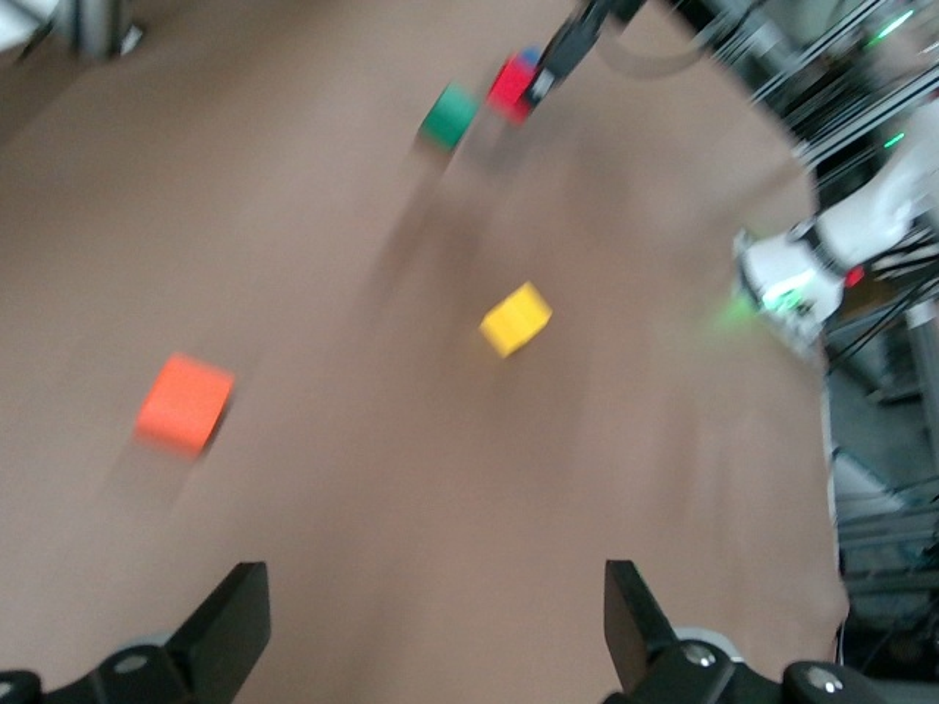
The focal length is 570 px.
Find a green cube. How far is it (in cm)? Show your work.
Location: (451, 116)
Opposite edges: (433, 142), (466, 92)
Apparent size = √((466 - 433)² + (142 - 92)²) = 60 px
Physical size ≈ 7.7 cm
Depth = focal length × physical size / apparent size = 570 × 7.7 / 60 = 73.2 cm
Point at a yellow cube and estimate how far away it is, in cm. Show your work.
Location: (514, 317)
Opposite edges: (489, 341), (543, 298)
Apparent size = √((543 - 489)² + (341 - 298)²) = 69 px
Physical size ≈ 8.2 cm
Depth = focal length × physical size / apparent size = 570 × 8.2 / 69 = 67.7 cm
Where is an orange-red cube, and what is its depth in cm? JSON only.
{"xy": [185, 404], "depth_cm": 43.1}
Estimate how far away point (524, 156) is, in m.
0.872
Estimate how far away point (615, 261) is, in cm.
88.9
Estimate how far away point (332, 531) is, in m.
0.495
